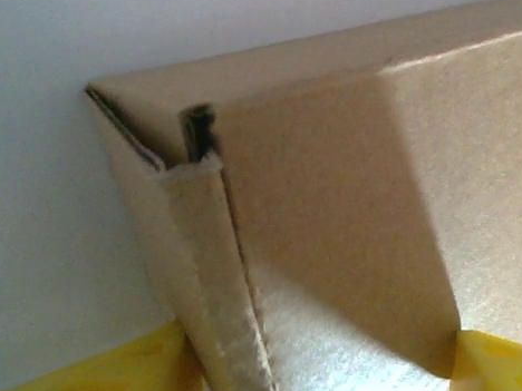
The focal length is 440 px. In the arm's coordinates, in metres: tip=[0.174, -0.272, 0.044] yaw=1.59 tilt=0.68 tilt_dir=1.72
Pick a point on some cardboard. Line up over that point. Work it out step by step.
Cardboard: pixel (407, 179)
Where the gripper would land: (328, 350)
Error right in the image ~ 0.005 m
Error up in the image ~ 0.041 m
Image right, in the arm's axes = (cos(yaw), sin(yaw)) = (cos(1.59), sin(1.59)) = (-0.019, 1.000)
Image up, in the arm's axes = (-sin(yaw), cos(yaw)) = (-1.000, -0.019)
Move = error right * image right + error up * image up = 0.005 * (-0.019, 1.000) + 0.041 * (-1.000, -0.019) = (-0.041, 0.004) m
Goal = tip + move = (0.174, -0.272) + (-0.041, 0.004) = (0.133, -0.268) m
Distance to move = sqrt((-0.041)**2 + 0.004**2) = 0.041 m
Already lined up (within 0.02 m)? 0.041 >= 0.02, so no
